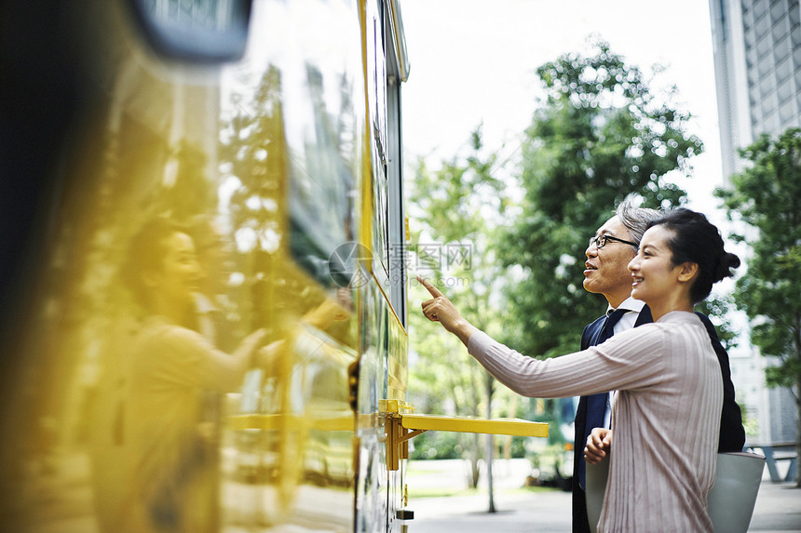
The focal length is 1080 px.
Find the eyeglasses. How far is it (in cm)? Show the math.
Location: (605, 239)
Edges: (590, 240), (638, 245)
Span in the image = sqrt((638 - 590)**2 + (245 - 240)**2) = 48 px
Physical span ~ 12.9 cm
Distance = focal length * physical span / span in the image = 1080 * 12.9 / 48 = 290.2 cm
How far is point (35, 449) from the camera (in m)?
1.57
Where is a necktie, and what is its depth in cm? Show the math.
Location: (601, 396)
Edges: (580, 486), (616, 309)
Span in the image = sqrt((616 - 580)**2 + (486 - 309)**2) = 181 px
Physical span ~ 47.0 cm
Distance = focal length * physical span / span in the image = 1080 * 47.0 / 181 = 280.4 cm
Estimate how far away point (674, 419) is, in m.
2.10
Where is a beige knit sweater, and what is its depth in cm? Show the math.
Location: (639, 415)
Edges: (484, 333), (710, 530)
Span in the image = sqrt((710 - 484)**2 + (530 - 333)**2) = 300 px
Physical span ~ 58.6 cm
Distance = focal length * physical span / span in the image = 1080 * 58.6 / 300 = 211.0 cm
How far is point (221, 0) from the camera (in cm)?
172.4
